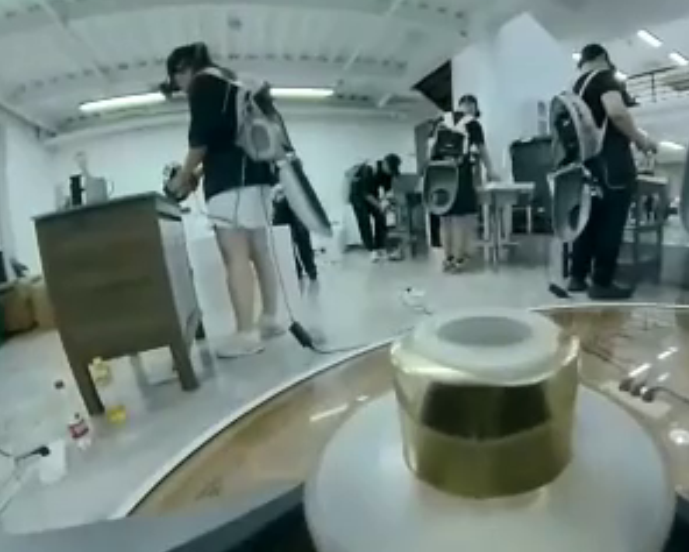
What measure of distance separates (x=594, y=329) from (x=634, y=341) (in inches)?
1.95

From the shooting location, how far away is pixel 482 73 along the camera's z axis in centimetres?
332.6

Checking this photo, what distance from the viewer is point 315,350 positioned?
61.89 inches

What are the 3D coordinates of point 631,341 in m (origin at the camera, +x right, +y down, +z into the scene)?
(0.302, 0.067, 0.284)

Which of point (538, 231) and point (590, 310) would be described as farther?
point (538, 231)

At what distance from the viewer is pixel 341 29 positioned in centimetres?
371.6

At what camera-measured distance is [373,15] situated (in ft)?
10.43

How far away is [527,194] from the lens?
2823 mm

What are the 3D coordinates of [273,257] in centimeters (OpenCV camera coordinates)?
(-35.2, -9.3, 182.8)

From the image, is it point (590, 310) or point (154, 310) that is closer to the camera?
point (590, 310)

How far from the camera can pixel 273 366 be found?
147.9 cm

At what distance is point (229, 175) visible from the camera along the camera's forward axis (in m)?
1.56

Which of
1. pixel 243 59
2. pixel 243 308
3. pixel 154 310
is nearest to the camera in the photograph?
pixel 154 310

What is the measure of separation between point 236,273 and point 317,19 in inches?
129.64

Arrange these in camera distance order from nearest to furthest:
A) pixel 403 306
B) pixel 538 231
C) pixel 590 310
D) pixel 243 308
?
pixel 590 310 → pixel 243 308 → pixel 403 306 → pixel 538 231

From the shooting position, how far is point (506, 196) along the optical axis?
2816 mm

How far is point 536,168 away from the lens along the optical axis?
2.97 m

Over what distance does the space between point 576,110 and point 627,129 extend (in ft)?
0.97

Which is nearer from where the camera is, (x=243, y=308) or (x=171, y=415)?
(x=171, y=415)

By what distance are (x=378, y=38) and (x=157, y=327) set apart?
4.11m

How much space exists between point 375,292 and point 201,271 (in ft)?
3.94

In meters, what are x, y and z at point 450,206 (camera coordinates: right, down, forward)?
(0.906, -0.636, 3.002)

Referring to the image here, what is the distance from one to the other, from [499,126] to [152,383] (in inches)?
143.43
